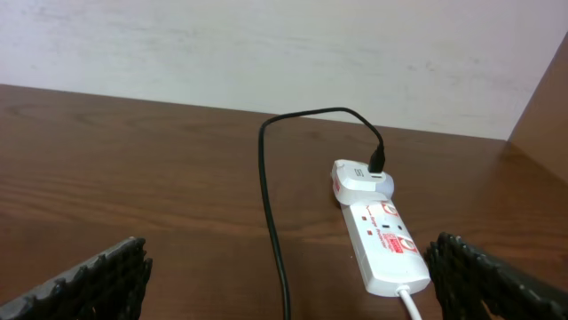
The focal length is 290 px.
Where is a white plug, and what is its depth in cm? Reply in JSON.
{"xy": [393, 267], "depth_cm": 27.1}
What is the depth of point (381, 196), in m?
0.342
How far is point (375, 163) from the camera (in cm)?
35.2
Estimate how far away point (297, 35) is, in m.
0.543
